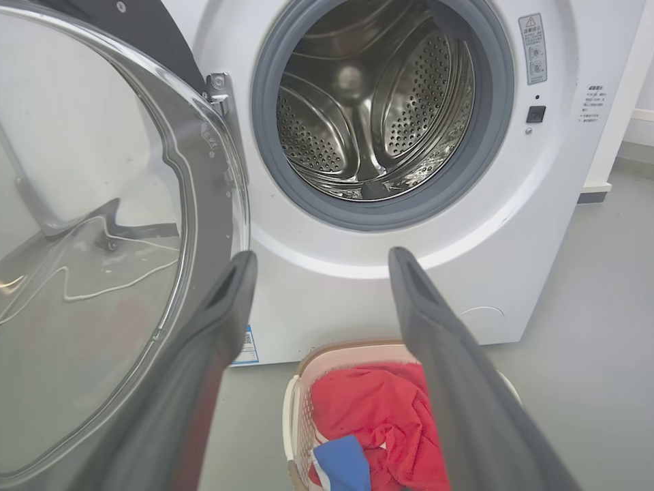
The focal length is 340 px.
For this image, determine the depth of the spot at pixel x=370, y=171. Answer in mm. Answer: About 890 mm
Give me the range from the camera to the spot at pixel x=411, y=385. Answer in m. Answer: About 0.508 m
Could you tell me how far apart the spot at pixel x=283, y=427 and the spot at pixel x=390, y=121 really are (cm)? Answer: About 68.2 cm
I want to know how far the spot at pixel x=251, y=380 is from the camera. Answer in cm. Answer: About 67.4 cm
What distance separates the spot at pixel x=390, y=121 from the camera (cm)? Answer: About 79.8 cm
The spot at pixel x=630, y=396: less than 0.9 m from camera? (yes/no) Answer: Yes
